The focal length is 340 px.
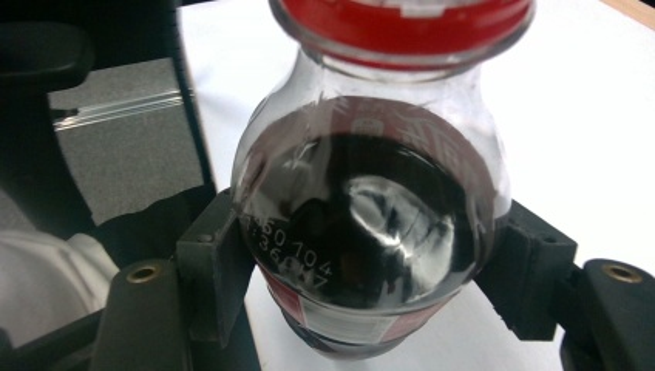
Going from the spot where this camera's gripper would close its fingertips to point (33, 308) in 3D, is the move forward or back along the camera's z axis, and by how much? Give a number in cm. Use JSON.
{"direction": "forward", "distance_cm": 8.4}

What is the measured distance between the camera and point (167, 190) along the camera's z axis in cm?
101.5

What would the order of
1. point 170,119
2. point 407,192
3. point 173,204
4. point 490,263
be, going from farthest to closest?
point 170,119, point 173,204, point 490,263, point 407,192

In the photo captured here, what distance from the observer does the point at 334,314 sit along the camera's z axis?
7.5 cm

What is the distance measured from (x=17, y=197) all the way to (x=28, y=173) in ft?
0.124

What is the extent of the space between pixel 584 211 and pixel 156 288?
0.269 metres

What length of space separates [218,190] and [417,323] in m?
0.196

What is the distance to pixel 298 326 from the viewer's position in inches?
3.77

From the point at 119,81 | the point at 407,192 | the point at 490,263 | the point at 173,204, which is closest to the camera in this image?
the point at 407,192

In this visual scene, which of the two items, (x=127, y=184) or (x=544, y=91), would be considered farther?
(x=127, y=184)

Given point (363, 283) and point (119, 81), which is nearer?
point (363, 283)

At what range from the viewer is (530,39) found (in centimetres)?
35.7

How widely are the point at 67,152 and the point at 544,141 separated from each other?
1.326 metres

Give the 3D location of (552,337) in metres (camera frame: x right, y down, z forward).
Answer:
(0.052, 0.035, 0.077)

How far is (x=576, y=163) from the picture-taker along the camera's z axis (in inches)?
10.08

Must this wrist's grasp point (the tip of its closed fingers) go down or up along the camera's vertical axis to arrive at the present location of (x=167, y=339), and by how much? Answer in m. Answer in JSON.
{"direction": "down", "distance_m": 0.017}

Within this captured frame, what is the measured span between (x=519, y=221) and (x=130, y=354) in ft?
0.271

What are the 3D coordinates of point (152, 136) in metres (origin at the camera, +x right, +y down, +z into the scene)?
(-0.595, -0.164, 1.139)

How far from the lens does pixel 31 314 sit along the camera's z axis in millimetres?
195

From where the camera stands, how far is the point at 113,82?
129.9 cm

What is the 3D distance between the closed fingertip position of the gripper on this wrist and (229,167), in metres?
0.169

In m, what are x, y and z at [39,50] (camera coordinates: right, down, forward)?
(-0.254, -0.119, 0.294)

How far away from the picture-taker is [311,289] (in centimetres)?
7.2

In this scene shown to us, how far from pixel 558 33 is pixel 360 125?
41.6 cm

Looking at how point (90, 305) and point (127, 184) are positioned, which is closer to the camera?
point (90, 305)

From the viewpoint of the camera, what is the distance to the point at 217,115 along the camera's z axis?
294 millimetres

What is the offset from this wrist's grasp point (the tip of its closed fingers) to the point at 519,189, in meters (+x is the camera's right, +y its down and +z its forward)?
(0.131, -0.003, 0.130)
